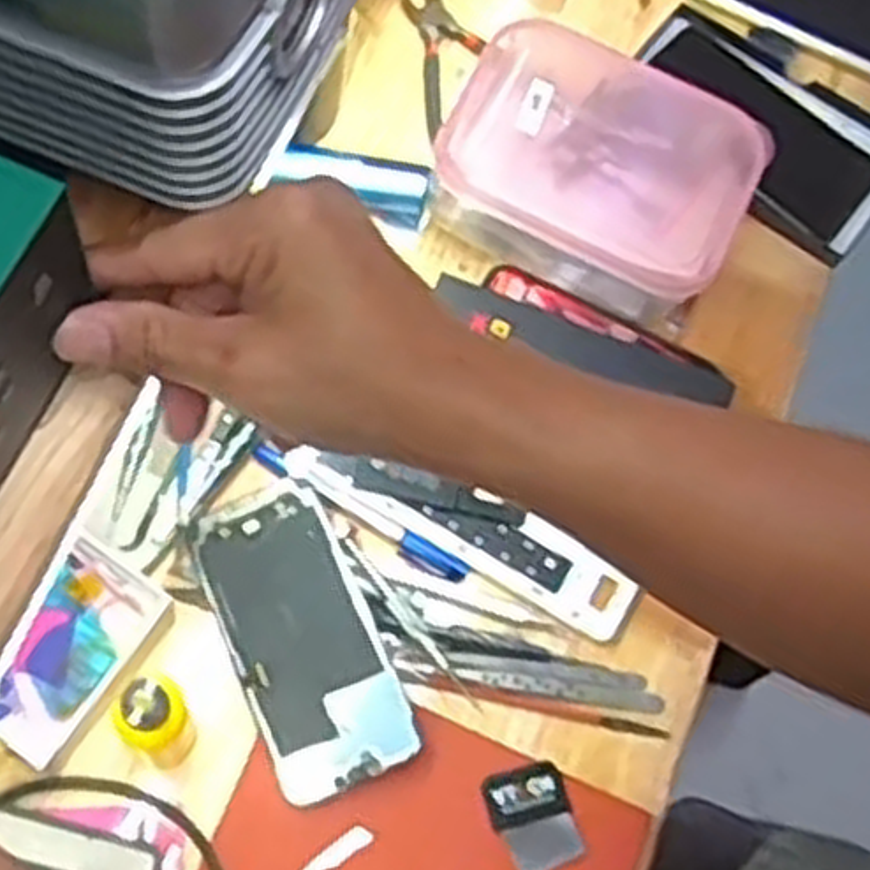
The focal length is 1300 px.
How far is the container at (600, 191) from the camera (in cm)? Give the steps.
Edges: (453, 106), (732, 240)
Actual span ≈ 18.4 cm
Span in pixels = √((732 − 453)² + (240 − 106)²) = 310 px
Distance from the camera = focal length × actual span ÷ span in pixels = 1300 × 18.4 ÷ 310 = 77.2 cm
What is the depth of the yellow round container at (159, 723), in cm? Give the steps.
Edges: (121, 692), (194, 745)
Actual span ≈ 4.3 cm
Span in pixels = √((194 − 121)² + (745 − 692)²) = 90 px
Distance from the camera = focal length × actual span ÷ span in pixels = 1300 × 4.3 ÷ 90 = 62.1 cm
